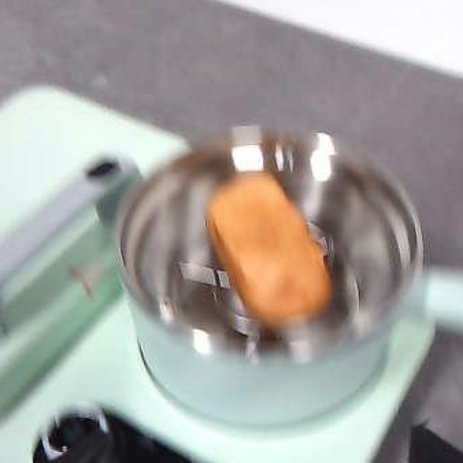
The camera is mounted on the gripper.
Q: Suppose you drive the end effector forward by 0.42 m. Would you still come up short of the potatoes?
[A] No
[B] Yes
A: A
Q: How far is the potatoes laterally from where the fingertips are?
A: Right: 0.006 m
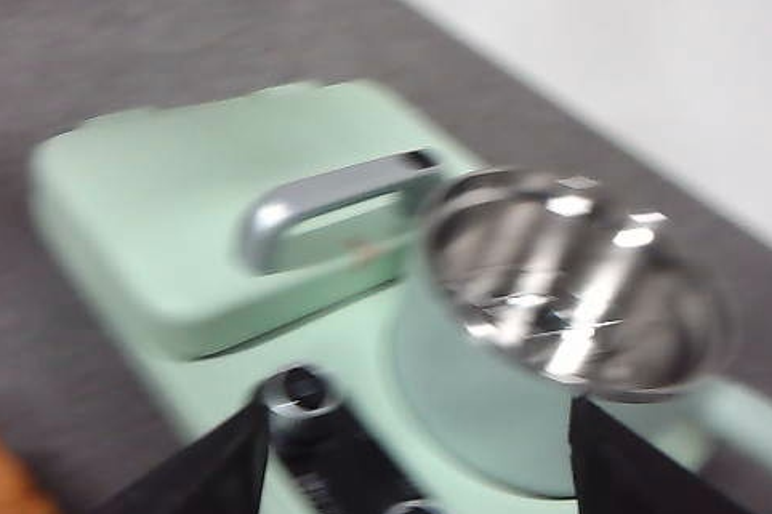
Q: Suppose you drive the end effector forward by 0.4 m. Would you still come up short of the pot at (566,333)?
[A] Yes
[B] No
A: B
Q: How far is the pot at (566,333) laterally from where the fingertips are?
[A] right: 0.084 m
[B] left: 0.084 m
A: A
